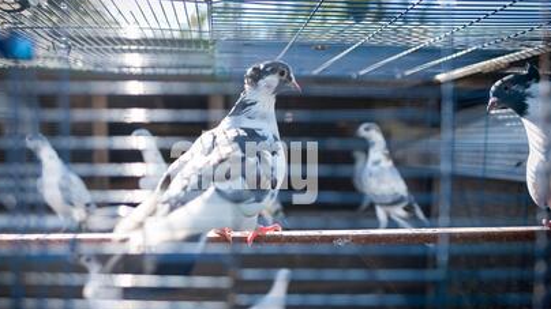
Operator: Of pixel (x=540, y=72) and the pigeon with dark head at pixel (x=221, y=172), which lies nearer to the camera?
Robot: The pigeon with dark head at pixel (x=221, y=172).
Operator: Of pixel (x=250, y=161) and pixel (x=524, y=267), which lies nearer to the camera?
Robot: Pixel (x=250, y=161).
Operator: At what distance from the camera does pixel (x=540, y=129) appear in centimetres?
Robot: 65 centimeters.
